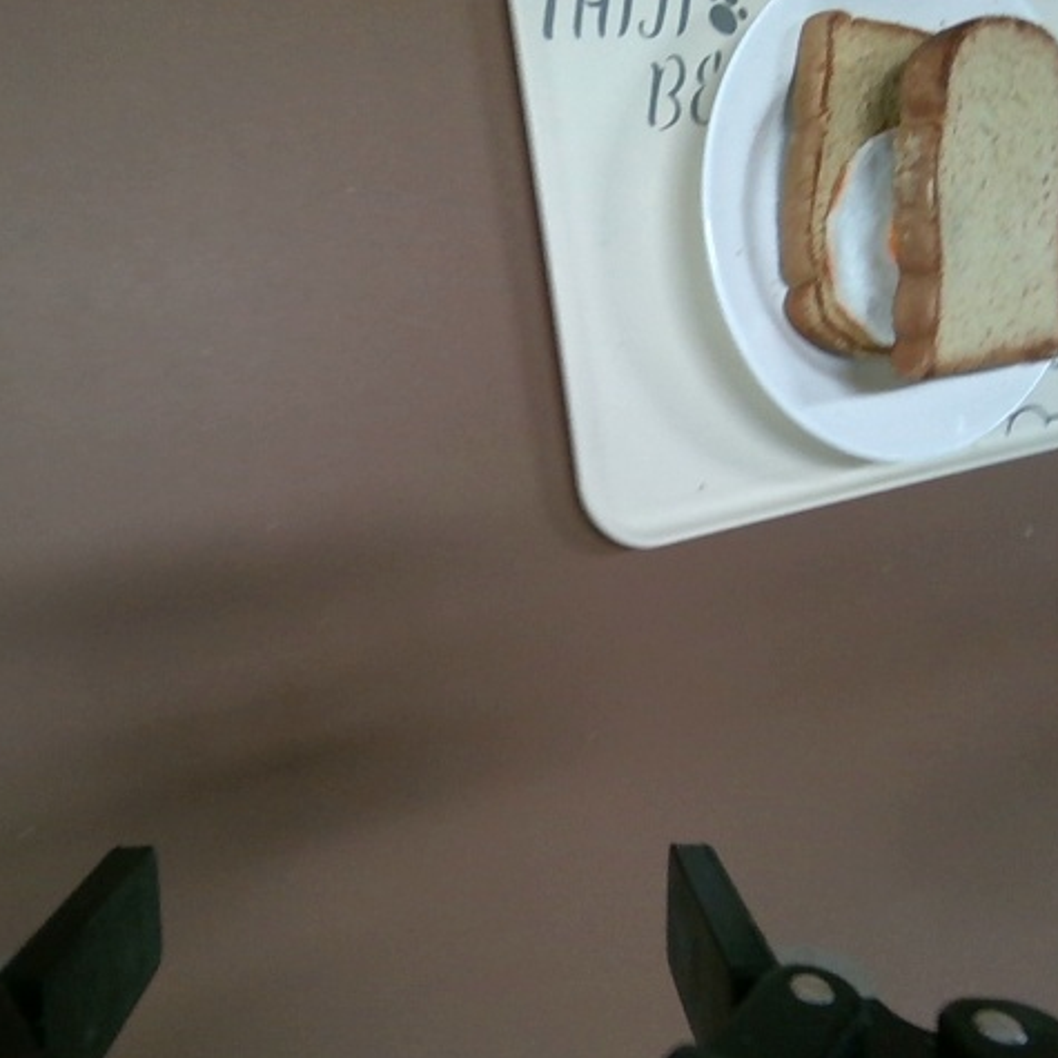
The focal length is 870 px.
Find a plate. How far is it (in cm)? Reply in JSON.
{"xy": [856, 406], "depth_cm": 41.9}
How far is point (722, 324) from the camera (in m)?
0.394
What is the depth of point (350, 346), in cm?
33.7
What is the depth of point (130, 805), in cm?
32.7
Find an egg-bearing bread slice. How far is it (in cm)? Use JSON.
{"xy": [851, 59], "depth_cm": 35.7}
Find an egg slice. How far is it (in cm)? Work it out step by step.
Position in the image: (860, 210)
Endpoints: (859, 151), (865, 331)
Apparent span = √((865 - 859)² + (331 - 151)²) = 180 px
Physical span ≈ 7.6 cm
Depth = focal length · physical span / apparent span = 870 · 7.6 / 180 = 36.7 cm
